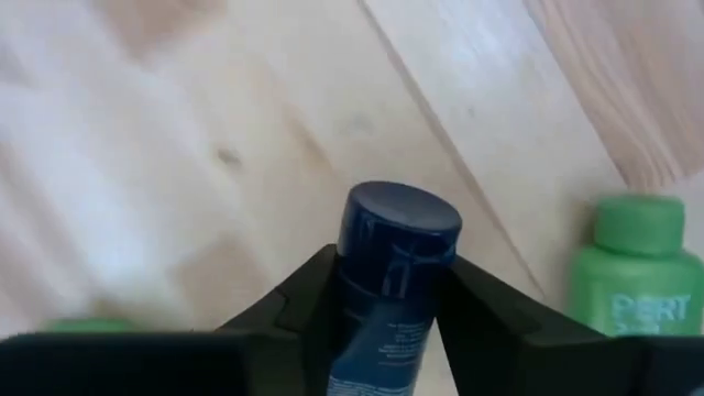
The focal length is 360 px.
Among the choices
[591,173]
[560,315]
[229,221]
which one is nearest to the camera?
[560,315]

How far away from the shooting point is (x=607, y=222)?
0.113 meters

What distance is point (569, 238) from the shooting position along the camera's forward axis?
132 mm

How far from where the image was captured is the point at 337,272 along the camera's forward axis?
0.294 feet

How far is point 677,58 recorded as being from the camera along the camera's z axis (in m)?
0.117

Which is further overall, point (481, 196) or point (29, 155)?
point (29, 155)

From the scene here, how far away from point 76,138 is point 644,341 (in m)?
0.194

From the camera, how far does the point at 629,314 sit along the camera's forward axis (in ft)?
0.360

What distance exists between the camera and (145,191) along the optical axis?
0.503ft

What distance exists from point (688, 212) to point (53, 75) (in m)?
0.251

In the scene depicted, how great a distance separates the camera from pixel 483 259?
0.138 m

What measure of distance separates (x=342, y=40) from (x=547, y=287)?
12.1 cm

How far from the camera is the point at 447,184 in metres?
0.135

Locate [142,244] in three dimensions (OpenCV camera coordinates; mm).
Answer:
(-94, 20, 158)

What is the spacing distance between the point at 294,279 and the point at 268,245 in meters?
0.073

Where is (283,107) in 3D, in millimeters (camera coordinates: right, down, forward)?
(-27, -36, 138)

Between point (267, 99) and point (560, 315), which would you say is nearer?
point (560, 315)

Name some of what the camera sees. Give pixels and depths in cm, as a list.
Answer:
- round navy cap [402,215]: 8.6 cm
- dark navy tube [392,274]: 8.3 cm
